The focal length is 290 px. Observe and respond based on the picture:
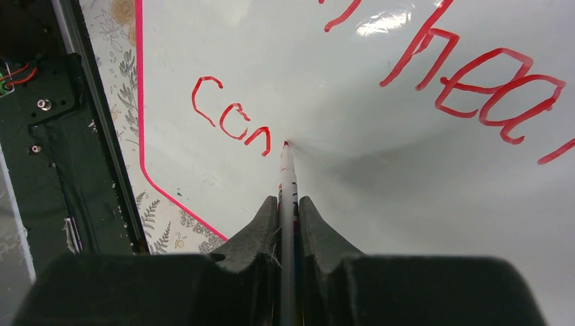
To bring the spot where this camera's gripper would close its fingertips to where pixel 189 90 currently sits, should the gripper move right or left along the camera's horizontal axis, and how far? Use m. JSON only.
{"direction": "left", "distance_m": 0.075}

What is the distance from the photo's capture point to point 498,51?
123 millimetres

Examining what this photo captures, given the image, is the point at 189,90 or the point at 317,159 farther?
the point at 189,90

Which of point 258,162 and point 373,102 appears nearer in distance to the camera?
point 373,102

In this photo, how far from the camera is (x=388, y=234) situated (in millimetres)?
197

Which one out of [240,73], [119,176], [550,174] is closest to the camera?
[550,174]

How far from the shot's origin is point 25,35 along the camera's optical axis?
331mm

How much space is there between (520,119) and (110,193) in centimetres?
38.5

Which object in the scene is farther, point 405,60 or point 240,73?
point 240,73

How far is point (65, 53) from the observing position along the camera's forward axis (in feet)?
1.182

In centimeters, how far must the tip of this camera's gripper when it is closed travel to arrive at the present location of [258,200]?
9.5

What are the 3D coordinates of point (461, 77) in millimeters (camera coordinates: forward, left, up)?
(134, -79, 41)

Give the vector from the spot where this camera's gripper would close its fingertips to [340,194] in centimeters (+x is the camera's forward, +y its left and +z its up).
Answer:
(5.0, -3.4, -0.1)

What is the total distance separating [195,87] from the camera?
21.6 cm

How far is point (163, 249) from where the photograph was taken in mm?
334

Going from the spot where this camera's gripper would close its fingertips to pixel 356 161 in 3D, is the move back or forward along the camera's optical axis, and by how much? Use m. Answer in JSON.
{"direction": "forward", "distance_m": 0.032}

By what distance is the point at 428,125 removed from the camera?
0.497ft

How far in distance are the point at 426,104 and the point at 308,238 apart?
101 millimetres

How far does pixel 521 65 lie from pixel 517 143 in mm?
36

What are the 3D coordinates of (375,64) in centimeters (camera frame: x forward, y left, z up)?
(14.9, -4.3, 5.2)

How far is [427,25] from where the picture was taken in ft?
0.428

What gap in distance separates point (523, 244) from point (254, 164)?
0.172 meters

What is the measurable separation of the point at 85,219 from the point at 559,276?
430 millimetres

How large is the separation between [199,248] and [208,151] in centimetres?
14.4

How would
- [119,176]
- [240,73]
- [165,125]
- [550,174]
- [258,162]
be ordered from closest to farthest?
[550,174] → [240,73] → [258,162] → [165,125] → [119,176]

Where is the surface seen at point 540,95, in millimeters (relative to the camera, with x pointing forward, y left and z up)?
(124, -107, 30)

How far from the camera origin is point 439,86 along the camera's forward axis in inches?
5.53
